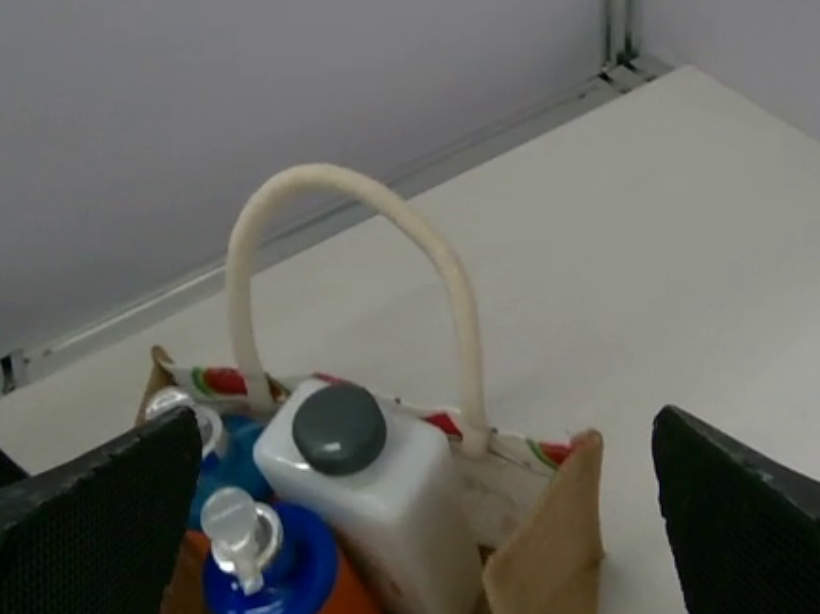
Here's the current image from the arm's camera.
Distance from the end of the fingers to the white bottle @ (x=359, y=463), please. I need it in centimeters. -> 13.8 centimetres
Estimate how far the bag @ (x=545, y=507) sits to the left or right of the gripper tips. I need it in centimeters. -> Right 4.2 centimetres
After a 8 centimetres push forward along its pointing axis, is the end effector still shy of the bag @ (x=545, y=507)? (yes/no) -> No
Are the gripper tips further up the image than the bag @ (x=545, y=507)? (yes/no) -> Yes
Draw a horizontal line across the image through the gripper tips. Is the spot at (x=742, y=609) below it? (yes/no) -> Yes
